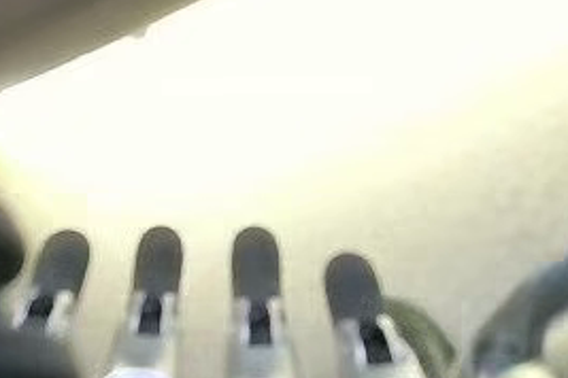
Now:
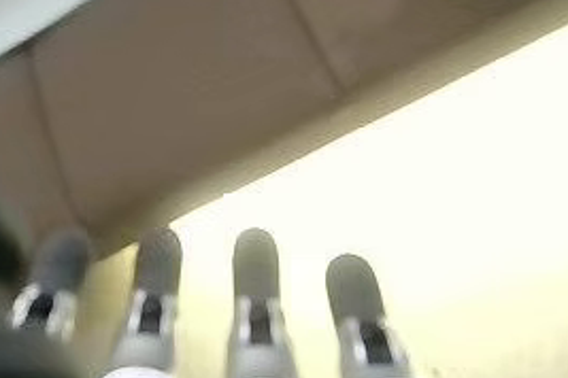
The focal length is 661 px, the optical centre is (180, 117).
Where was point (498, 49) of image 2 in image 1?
out of view
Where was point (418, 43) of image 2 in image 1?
out of view
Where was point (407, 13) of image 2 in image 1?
out of view
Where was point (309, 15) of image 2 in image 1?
out of view
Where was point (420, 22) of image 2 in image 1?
out of view
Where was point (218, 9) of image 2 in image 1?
out of view
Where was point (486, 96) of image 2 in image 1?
out of view
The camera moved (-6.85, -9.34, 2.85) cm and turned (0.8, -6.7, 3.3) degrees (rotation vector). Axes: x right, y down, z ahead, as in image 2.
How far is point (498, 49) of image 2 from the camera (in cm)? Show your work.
In image 1: out of view, so can't triangulate
Depth ≈ 45.9 cm
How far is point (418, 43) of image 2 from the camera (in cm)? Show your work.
In image 1: out of view, so can't triangulate
Depth ≈ 43.0 cm
